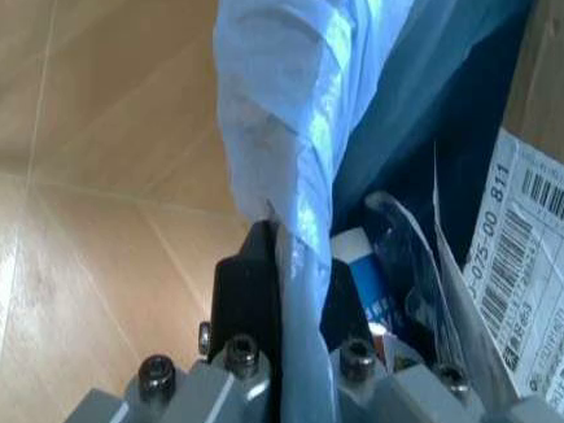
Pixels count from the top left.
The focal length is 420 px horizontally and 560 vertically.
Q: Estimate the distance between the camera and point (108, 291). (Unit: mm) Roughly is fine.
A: approx. 743 mm
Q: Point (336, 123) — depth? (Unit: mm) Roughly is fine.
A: approx. 122 mm
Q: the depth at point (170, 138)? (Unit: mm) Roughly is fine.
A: approx. 839 mm
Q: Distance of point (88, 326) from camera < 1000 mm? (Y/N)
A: Y
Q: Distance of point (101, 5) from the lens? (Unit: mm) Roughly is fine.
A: approx. 830 mm
